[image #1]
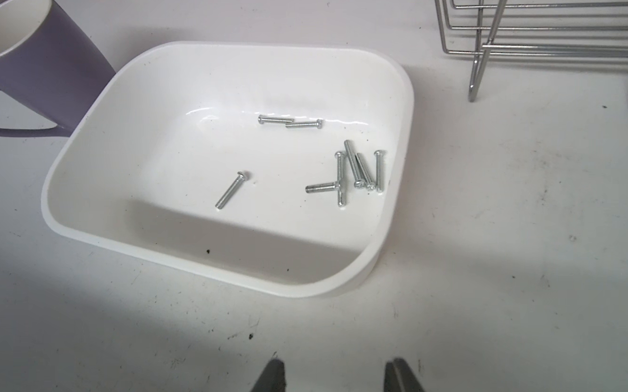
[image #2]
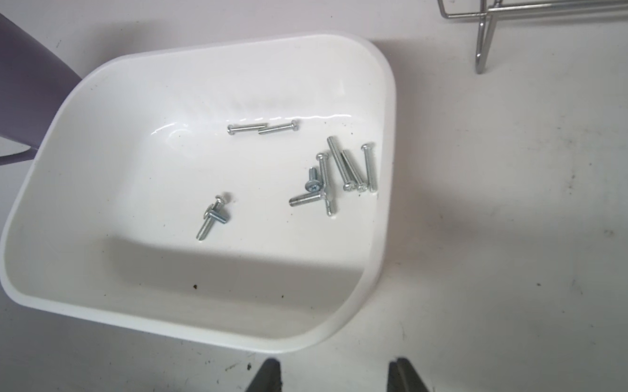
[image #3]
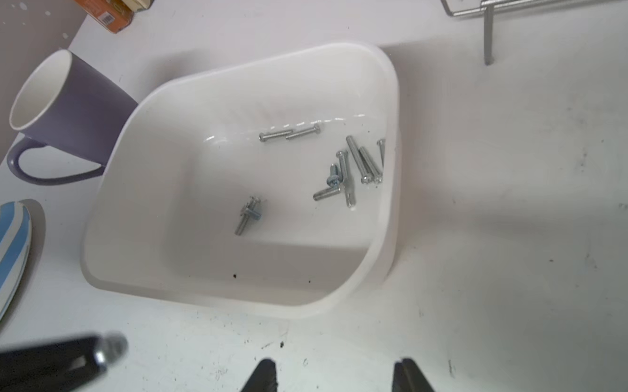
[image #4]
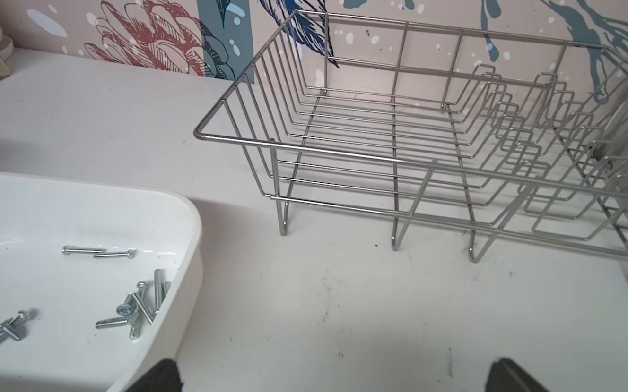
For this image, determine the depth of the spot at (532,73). 46.0 cm
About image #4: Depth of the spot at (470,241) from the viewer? 31.7 cm
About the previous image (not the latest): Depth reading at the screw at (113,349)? 11.0 cm
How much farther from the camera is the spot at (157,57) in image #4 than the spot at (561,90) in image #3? 38.3 cm
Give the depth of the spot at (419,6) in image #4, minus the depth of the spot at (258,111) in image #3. 15.4 cm
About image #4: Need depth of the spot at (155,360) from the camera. 19.6 cm
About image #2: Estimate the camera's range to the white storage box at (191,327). 14.7 cm
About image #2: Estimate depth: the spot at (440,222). 19.2 cm
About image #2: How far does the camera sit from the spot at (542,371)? 15.2 cm
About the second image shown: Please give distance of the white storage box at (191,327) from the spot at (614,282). 20.9 cm
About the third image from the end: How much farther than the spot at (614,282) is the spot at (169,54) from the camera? 8.1 cm
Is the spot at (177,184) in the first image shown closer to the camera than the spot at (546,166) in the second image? no
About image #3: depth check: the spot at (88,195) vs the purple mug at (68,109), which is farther the spot at (88,195)
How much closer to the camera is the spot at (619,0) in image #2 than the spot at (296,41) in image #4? 31.3 cm
